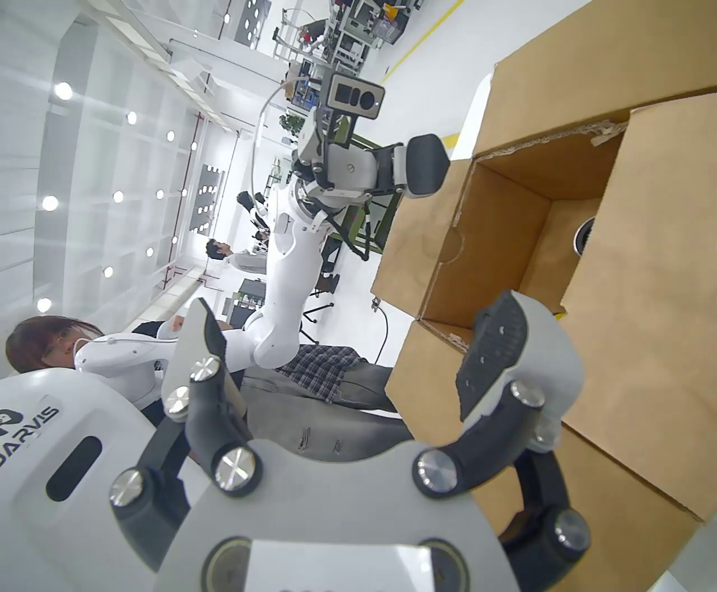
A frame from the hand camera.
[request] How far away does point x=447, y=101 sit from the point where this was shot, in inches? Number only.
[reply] 72.7
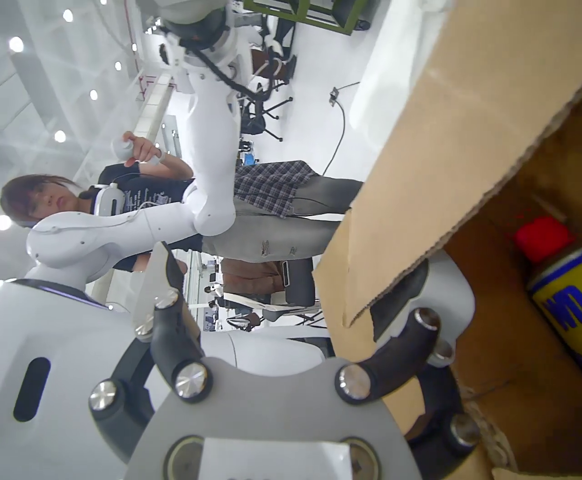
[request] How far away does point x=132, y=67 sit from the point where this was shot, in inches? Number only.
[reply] 181.8
